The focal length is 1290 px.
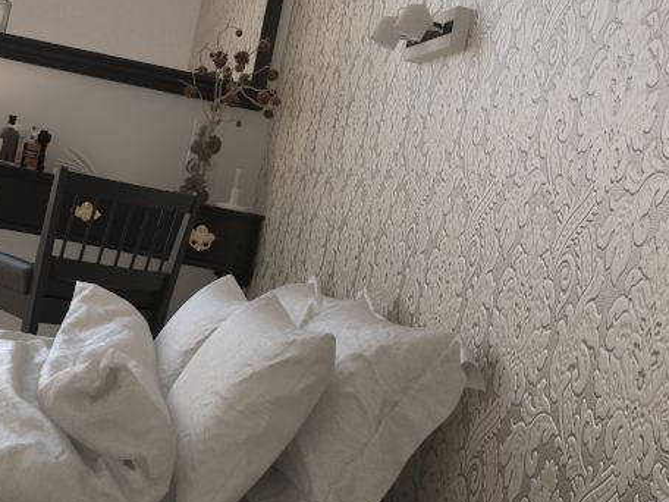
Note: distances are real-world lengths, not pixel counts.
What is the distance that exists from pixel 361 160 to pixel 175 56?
1.69 metres

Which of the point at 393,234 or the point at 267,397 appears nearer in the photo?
the point at 267,397

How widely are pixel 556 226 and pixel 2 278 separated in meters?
2.13

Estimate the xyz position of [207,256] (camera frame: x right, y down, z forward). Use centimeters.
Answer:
(-39, 1, 399)

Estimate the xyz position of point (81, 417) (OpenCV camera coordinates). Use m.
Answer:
(-0.33, 0.22, 1.72)

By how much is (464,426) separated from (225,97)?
237cm

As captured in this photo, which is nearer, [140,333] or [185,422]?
[185,422]

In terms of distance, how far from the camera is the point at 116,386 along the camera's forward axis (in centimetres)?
173

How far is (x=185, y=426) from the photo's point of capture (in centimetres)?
187

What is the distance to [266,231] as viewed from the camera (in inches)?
158

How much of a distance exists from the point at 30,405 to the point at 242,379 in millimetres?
315

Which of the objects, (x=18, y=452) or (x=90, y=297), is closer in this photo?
(x=18, y=452)

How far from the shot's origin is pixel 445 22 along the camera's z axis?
7.36 ft

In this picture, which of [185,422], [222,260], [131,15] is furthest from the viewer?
[131,15]

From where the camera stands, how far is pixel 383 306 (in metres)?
2.41

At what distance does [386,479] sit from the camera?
71.8 inches

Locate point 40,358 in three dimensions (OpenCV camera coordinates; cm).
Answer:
(-57, 21, 253)

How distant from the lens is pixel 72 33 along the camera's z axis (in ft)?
14.0

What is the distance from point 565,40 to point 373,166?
3.35 feet

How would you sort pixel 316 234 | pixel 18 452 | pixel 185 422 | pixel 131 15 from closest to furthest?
pixel 18 452, pixel 185 422, pixel 316 234, pixel 131 15

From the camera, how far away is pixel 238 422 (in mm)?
1774

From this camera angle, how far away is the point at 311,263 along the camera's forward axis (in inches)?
125

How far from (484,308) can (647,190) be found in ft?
1.61
